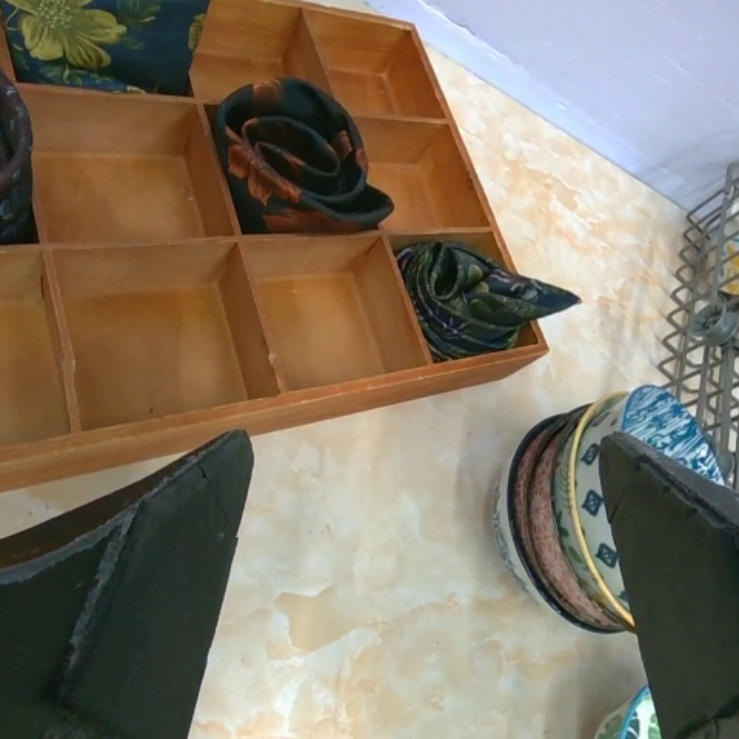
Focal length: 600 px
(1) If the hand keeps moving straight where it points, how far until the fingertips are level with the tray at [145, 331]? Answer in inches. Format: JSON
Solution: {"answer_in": 5}
